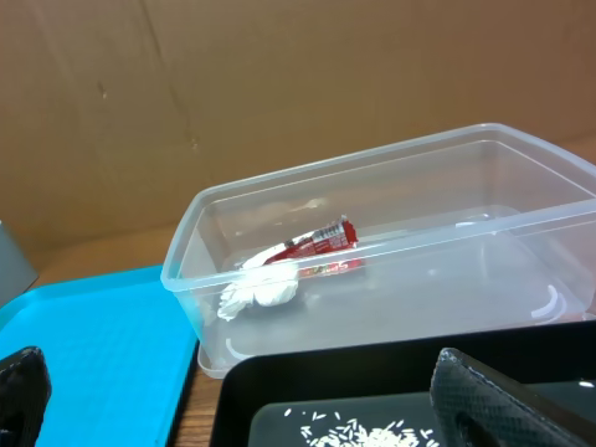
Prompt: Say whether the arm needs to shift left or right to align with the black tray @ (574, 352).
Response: Right for the black tray @ (574, 352).

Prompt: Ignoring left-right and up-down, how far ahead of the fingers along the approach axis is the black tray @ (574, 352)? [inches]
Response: Approximately 4.8 inches.

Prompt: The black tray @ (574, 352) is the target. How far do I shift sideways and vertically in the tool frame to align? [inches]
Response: You'd move 8.1 inches to the right and 4.1 inches down.

